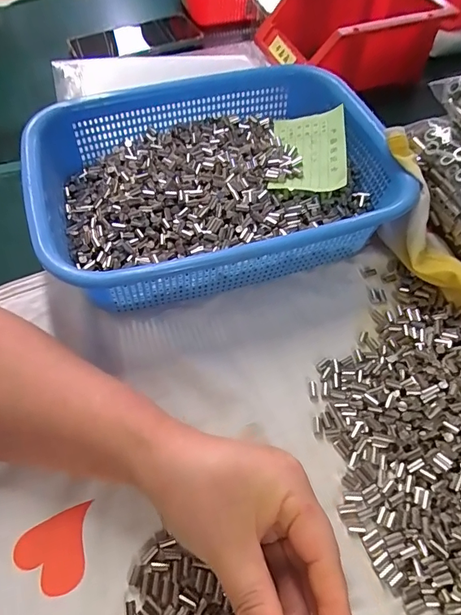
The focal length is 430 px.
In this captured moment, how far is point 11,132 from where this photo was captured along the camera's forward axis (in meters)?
0.443

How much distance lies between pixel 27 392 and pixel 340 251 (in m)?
0.253

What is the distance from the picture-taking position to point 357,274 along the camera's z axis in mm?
368

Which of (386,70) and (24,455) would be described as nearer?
(24,455)

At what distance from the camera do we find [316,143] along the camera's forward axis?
0.387 m

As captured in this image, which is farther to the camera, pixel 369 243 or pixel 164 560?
pixel 369 243

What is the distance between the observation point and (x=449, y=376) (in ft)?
0.997

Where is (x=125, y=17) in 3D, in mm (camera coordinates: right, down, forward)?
(-175, -479, 704)

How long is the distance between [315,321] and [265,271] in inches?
2.23

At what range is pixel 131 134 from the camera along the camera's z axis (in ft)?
1.326

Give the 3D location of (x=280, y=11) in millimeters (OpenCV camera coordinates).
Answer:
(57, -341, 497)

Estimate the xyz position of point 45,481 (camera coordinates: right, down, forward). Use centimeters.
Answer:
(-11.7, 11.0, 26.9)

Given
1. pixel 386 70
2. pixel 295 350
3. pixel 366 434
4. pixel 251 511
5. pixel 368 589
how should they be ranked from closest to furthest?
pixel 251 511, pixel 368 589, pixel 366 434, pixel 295 350, pixel 386 70

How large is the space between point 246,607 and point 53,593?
11.9 centimetres

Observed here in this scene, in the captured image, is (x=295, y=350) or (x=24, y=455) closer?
(x=24, y=455)

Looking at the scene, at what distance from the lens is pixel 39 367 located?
24.6 cm

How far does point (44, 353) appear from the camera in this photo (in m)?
0.255

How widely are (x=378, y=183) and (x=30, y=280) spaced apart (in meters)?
0.299

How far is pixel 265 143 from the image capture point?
399 mm

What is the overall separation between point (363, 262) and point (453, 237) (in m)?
0.069

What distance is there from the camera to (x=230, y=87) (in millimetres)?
402

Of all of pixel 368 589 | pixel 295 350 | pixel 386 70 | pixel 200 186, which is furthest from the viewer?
pixel 386 70

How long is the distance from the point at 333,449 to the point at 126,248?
20.8 cm
